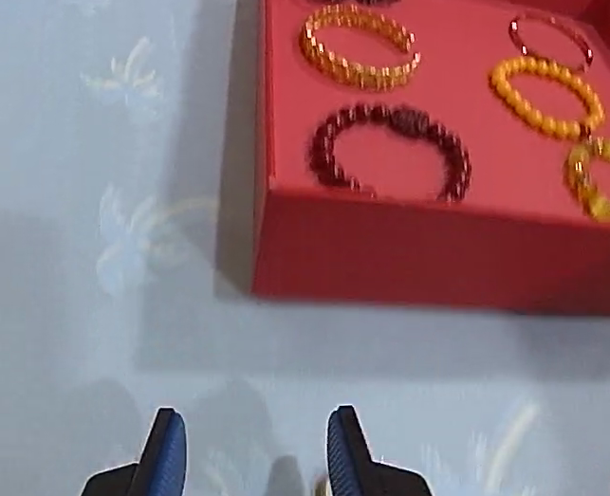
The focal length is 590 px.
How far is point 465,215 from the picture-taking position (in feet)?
0.476

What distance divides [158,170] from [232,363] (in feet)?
0.262

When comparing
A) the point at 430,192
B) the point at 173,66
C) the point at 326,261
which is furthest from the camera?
the point at 173,66

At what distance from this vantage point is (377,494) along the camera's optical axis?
0.090m

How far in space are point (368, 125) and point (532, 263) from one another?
0.098m

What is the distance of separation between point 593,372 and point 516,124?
0.124 meters

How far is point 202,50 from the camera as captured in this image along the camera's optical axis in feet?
0.830

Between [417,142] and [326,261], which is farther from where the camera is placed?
[417,142]

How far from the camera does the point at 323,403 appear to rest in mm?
161

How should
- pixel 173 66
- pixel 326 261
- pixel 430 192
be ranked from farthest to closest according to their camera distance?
1. pixel 173 66
2. pixel 430 192
3. pixel 326 261

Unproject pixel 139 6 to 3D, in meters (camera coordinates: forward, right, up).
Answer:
(0.271, -0.082, 0.124)

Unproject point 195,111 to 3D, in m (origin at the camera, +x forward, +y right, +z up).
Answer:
(0.226, -0.043, 0.055)

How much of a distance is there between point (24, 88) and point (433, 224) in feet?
0.586

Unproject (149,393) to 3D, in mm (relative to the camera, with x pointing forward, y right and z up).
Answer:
(153, -42, -40)

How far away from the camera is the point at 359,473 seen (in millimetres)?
96

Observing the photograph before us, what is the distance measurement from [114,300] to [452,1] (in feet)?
0.891

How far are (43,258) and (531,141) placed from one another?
209 mm

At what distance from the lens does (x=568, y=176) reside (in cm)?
23.6

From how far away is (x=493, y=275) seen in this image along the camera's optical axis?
16.8cm

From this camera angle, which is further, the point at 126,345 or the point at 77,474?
the point at 126,345

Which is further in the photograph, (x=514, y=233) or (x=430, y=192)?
(x=430, y=192)

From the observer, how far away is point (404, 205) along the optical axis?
0.141 m

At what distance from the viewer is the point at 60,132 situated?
0.682 ft
